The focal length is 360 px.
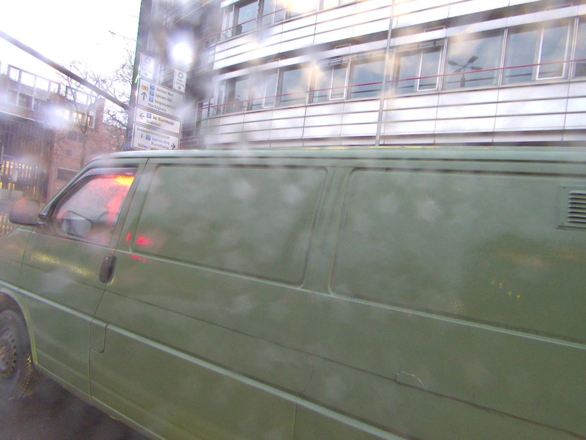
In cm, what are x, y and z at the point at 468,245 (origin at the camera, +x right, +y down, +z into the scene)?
(57, 8, 120)

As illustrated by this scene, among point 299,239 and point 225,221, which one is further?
point 225,221

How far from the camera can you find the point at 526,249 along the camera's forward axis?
1232 millimetres

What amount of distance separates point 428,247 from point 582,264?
1.48 ft

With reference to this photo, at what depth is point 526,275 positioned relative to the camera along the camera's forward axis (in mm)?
1094

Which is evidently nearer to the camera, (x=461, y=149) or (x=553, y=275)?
(x=553, y=275)

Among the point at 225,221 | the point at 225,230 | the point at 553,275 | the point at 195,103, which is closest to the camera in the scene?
the point at 553,275

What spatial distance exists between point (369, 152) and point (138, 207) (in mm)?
1358

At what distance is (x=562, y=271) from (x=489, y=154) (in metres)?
0.45

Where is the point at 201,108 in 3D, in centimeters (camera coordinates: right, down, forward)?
(-50, -59, 199)

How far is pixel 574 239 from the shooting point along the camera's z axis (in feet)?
3.58

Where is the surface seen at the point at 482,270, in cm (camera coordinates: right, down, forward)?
(64, 16, 123)

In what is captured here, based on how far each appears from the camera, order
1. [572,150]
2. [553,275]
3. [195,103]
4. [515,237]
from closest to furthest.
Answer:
[553,275], [515,237], [572,150], [195,103]

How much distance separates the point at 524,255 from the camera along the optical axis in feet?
4.02

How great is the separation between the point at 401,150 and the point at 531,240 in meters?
0.60

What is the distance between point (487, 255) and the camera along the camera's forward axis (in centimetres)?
126

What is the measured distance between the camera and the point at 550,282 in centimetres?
105

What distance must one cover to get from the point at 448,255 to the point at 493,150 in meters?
0.46

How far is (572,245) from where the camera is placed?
3.54ft

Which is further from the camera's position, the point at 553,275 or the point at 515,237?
the point at 515,237

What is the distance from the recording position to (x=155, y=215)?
2.03 meters

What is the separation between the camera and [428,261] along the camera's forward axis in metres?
1.33

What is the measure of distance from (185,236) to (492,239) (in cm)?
134
